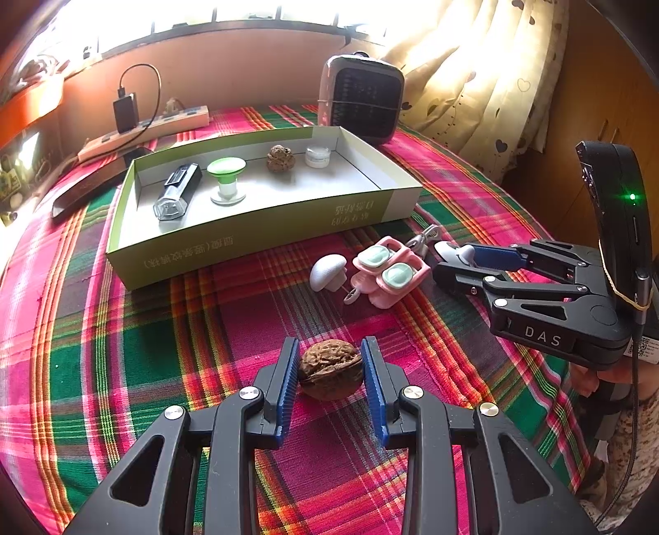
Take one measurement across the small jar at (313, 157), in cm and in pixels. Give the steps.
Real size ≈ 2.7 cm
Edges: (304, 157), (330, 157)
Apparent size = 330 − 304 = 26 px
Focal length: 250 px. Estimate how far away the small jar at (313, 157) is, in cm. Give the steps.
Distance from the camera = focal length × real size ÷ apparent size = 250 × 2.7 ÷ 26 = 26.0 cm
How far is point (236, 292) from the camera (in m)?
0.146
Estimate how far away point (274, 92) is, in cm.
45.5
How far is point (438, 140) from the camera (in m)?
0.652
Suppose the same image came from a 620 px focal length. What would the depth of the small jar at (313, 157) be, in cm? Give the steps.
Distance from the camera = focal length × real size ÷ apparent size = 620 × 2.7 ÷ 26 = 64.4 cm
